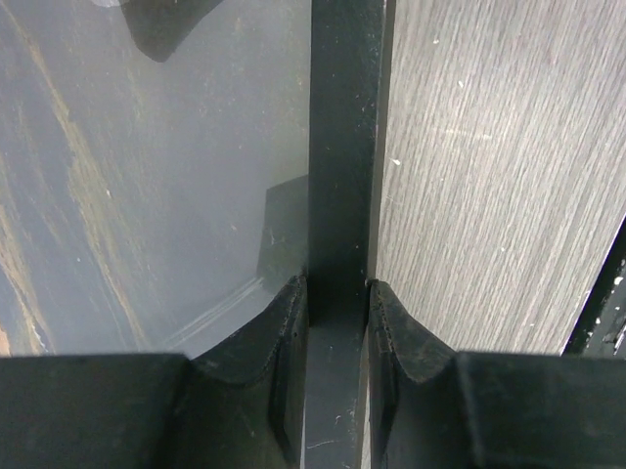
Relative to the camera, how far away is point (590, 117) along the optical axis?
20.3 centimetres

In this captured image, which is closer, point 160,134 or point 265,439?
point 265,439

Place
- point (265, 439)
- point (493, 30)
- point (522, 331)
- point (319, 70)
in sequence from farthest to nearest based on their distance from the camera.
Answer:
point (522, 331) → point (493, 30) → point (319, 70) → point (265, 439)

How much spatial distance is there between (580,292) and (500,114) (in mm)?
115

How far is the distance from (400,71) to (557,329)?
6.91 inches

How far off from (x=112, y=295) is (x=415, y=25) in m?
0.23

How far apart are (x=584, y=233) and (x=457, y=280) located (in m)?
0.07

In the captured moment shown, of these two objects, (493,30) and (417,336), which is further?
(493,30)

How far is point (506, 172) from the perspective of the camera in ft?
0.71

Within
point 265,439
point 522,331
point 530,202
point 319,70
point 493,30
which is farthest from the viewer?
point 522,331

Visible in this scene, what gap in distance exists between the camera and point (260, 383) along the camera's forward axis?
6.6cm

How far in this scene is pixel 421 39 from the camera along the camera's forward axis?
20.1 cm

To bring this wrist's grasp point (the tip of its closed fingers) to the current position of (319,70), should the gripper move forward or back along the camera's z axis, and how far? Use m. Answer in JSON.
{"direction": "back", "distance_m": 0.026}

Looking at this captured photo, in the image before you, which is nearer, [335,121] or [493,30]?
[335,121]

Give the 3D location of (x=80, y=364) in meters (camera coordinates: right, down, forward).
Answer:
(-0.018, 0.010, 0.035)

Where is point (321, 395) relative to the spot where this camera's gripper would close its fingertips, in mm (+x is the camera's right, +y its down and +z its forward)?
(-5, 40, 5)

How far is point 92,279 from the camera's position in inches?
10.40

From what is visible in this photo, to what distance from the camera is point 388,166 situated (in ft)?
0.73

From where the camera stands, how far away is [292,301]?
11.8 cm

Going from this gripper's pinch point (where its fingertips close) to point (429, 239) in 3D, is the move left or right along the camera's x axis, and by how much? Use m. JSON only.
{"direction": "right", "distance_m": 0.057}

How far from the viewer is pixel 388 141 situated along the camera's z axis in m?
0.22

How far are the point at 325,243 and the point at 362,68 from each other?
2.14 inches

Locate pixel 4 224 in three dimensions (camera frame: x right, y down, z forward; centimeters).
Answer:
(-17.9, -0.6, 25.8)

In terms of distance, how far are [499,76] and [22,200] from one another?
268 mm

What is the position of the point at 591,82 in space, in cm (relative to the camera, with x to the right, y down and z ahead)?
(13.7, -7.5, 19.7)

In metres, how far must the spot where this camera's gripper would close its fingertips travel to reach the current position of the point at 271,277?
0.11

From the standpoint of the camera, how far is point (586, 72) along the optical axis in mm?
196
